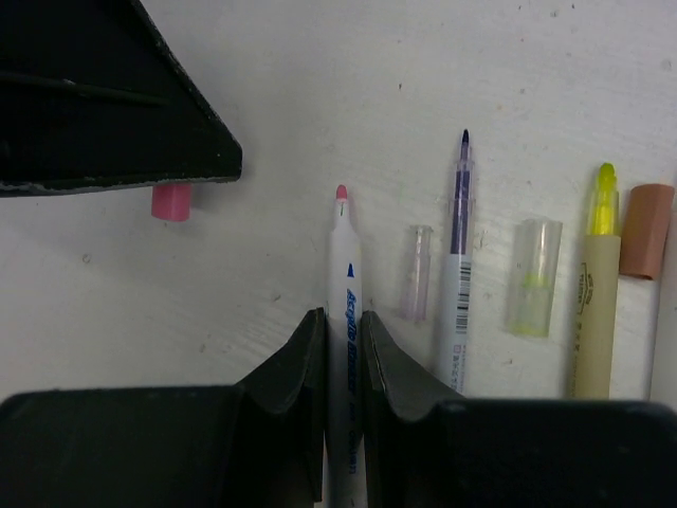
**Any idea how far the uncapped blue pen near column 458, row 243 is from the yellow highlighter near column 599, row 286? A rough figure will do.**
It comes to 5 cm.

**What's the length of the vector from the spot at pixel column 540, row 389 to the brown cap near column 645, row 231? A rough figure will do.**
Somewhere around 6 cm.

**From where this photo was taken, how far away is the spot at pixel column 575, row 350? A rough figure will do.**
I'd say 13 cm.

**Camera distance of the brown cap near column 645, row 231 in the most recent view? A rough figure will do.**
Around 13 cm.

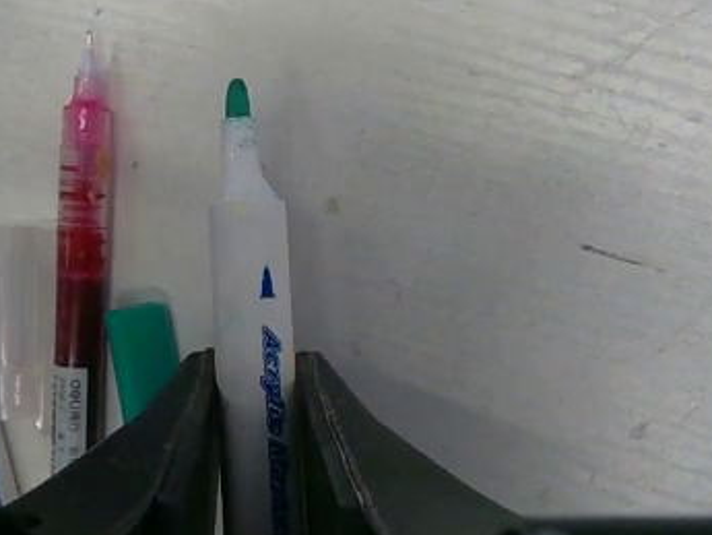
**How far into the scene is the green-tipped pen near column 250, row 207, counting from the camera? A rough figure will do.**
The camera is 13 cm from the green-tipped pen near column 250, row 207.

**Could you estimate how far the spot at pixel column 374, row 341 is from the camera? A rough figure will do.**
Approximately 15 cm.

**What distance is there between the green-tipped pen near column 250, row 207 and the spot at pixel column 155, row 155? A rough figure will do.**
4 cm or so.

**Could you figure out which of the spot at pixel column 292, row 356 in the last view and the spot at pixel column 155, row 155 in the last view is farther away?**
The spot at pixel column 155, row 155 in the last view lies farther out.

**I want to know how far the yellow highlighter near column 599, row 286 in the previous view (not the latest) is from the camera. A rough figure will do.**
Roughly 13 cm.

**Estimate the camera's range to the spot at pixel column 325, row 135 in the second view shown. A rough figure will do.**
The depth is 15 cm.

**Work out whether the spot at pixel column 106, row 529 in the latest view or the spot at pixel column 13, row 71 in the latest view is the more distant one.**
I'd go with the spot at pixel column 13, row 71 in the latest view.

